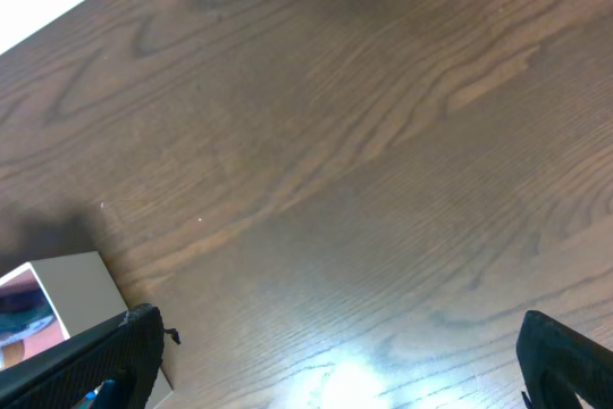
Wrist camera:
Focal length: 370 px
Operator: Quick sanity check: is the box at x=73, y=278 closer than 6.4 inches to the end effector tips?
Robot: nope
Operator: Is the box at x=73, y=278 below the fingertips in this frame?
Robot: nope
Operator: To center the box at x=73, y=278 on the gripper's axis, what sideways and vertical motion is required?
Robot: left by 10.9 inches, down by 6.3 inches
